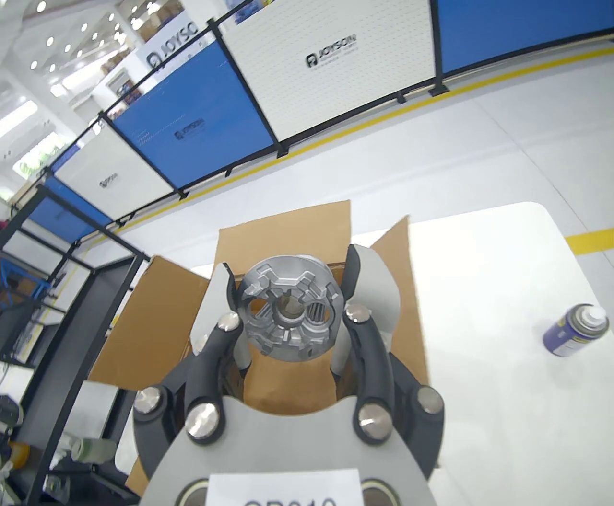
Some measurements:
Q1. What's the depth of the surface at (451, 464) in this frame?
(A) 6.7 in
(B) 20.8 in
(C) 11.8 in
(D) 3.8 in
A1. C

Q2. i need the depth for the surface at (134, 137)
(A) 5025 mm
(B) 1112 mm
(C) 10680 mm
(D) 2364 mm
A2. D

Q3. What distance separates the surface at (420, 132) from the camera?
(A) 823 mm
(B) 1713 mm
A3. B

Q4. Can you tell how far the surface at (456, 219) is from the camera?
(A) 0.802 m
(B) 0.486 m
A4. B

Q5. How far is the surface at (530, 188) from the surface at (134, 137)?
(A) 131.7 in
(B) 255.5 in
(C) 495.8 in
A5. A

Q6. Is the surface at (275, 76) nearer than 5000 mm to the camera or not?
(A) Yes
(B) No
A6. A

